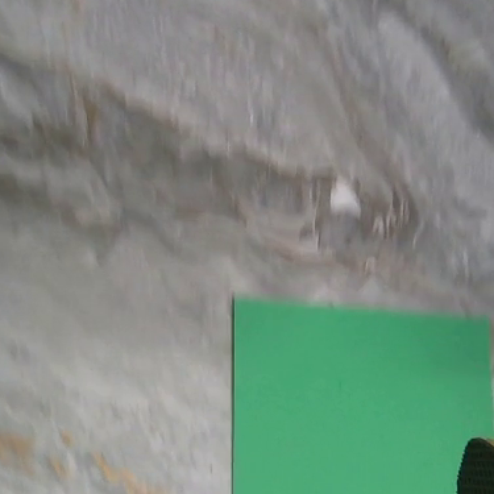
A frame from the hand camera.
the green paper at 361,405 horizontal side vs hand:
right
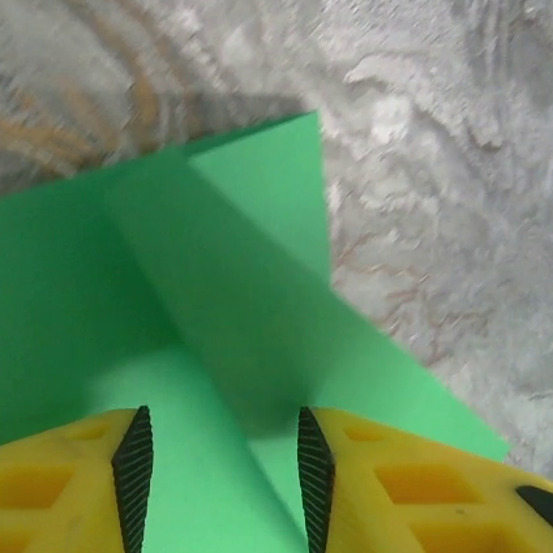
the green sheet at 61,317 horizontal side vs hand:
left
